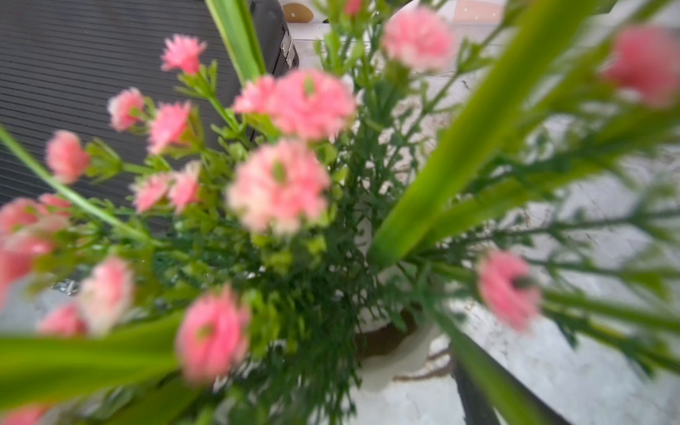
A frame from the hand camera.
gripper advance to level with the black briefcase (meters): 0.15
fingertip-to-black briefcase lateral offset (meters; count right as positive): -0.19
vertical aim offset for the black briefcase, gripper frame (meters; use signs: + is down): -0.11
